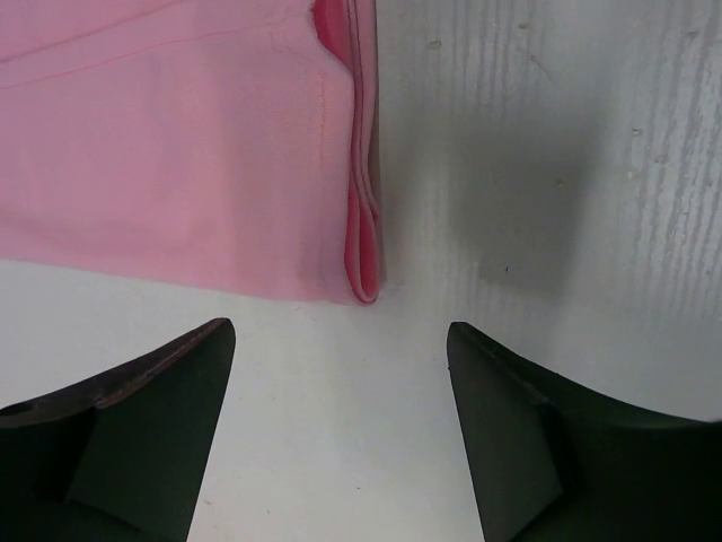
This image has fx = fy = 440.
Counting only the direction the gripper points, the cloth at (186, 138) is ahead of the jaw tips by 88 millimeters.
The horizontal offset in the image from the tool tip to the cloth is 70 millimeters to the left.
